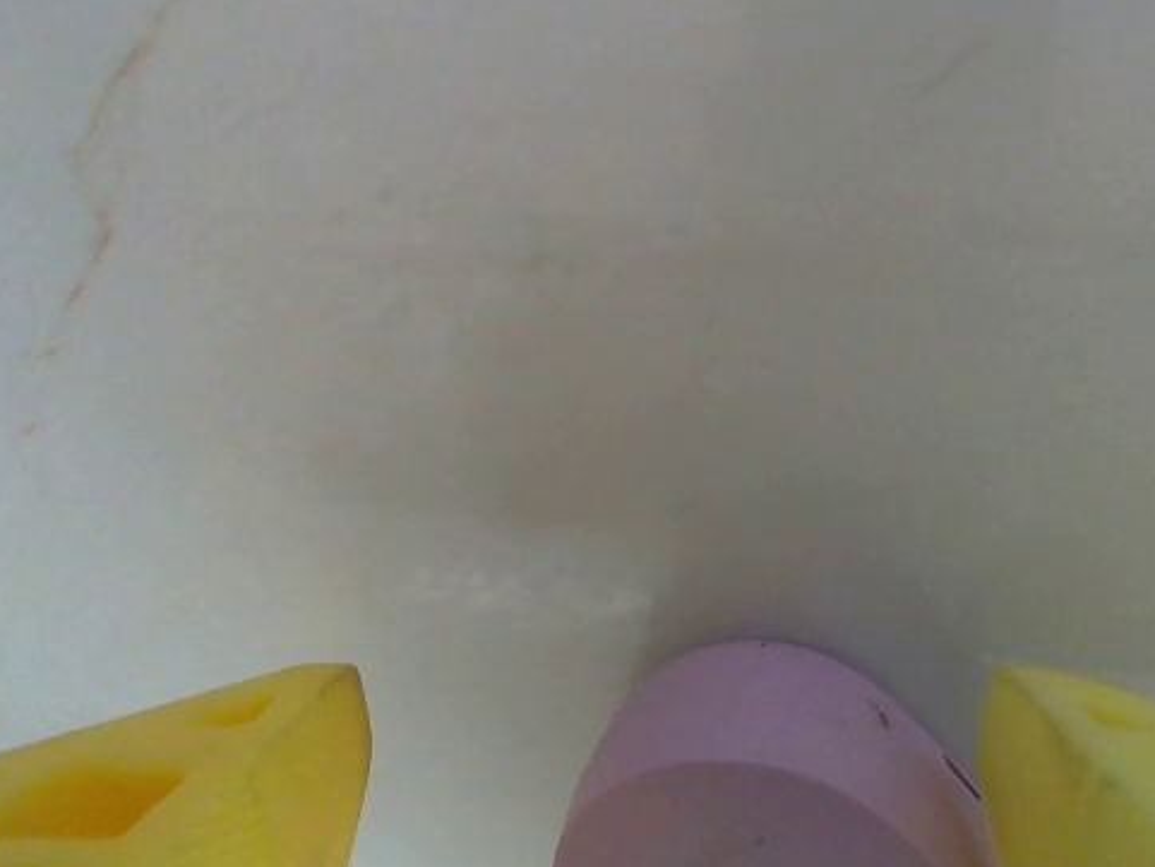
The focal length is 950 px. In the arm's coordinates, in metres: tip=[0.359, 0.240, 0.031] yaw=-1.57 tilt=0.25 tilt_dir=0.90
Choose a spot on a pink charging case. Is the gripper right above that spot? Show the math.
Pink charging case: at (764, 808)
Going straight down, the gripper lands at: (674, 712)
Error right in the picture ≈ 0.010 m
Error up in the picture ≈ -0.006 m
Picture right, in the arm's axes = (cos(yaw), sin(yaw)) = (cos(-1.57), sin(-1.57)) = (0.001, -1.000)
Picture up, in the arm's axes = (-sin(yaw), cos(yaw)) = (1.000, 0.001)
Move = error right × picture right + error up × picture up = 0.010 × (0.001, -1.000) + (-0.006) × (1.000, 0.001) = (-0.006, -0.010) m
Goal = tip + move = (0.359, 0.240) + (-0.006, -0.010) = (0.353, 0.230) m
Length of the move = √((-0.006)² + (-0.010)²) = 0.012 m
Lined up (within 0.02 m)? 0.012 < 0.02, so yes
